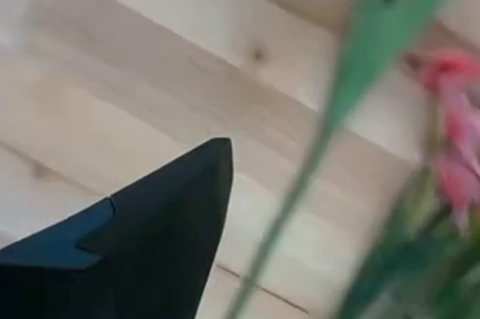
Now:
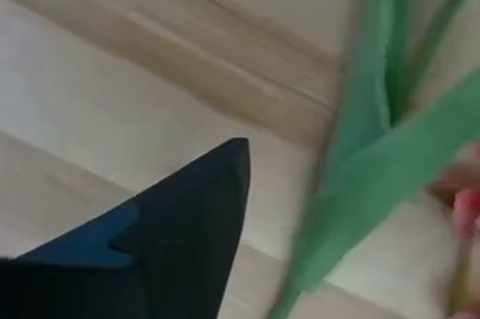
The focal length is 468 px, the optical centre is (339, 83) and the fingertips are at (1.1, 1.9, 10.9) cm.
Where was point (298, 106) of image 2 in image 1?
[328, 4]
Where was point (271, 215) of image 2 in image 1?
[311, 77]
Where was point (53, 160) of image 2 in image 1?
[180, 39]
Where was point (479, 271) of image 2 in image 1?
[443, 118]
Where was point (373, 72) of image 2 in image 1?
out of view
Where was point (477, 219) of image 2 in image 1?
[439, 80]
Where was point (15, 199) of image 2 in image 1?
[156, 67]
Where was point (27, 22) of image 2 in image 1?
out of view
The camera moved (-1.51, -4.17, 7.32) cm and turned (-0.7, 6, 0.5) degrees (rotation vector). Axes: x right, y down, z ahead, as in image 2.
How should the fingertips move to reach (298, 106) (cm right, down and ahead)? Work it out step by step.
Same point in image 1: (328, 4)
Lens distortion: small
Without the rotation = (328, 4) rotated by (0.7, -6, -0.5) degrees = (278, -2)
Parallax in y = -2 - 106 = -108 px
Pixels from centre = -2 - 83 = -85 px
Depth = (focal length · move down - pixels from centre · move ahead) / parallax = (468 · (-4.17) - (-85) · 7.32) / (-108) = (-1951.56 - (-622.2)) / (-108) = -1329.36 / (-108) = 12.3 cm
Right of the camera = (x - centre x) · depth / focal length = (298 - 339) · 12.3 / 468 = -1.1 cm
Down from the camera = (y - centre y) · depth / focal length = (106 - 83) · 12.3 / 468 = 0.6 cm
Offset = (right, down, depth) - fingertips = (-1.1, 0.6, 12.3) - (1.1, 1.9, 10.9) = (-2.2, -1.3, 1.4) cm
Is that point where the fingertips would close? no
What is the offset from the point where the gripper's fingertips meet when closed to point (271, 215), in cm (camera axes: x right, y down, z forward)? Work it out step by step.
Same point in image 1: (311, 77)
Lens distortion: small
Without the rotation = (311, 77) rotated by (0.7, -6, -0.5) degrees = (261, 72)
Parallax in y = 72 - 215 = -143 px
Pixels from centre = 72 - 83 = -11 px
Depth = (focal length · move down - pixels from centre · move ahead) / parallax = (468 · (-4.17) - (-11) · 7.32) / (-143) = (-1951.56 - (-80.52)) / (-143) = -1871.04 / (-143) = 13.1 cm
Right of the camera = (x - centre x) · depth / focal length = (271 - 339) · 13.1 / 468 = -1.9 cm
Down from the camera = (y - centre y) · depth / focal length = (215 - 83) · 13.1 / 468 = 3.7 cm
Offset = (right, down, depth) - fingertips = (-1.9, 3.7, 13.1) - (1.1, 1.9, 10.9) = (-3.0, 1.8, 2.2) cm
Is that point where the fingertips would close? no
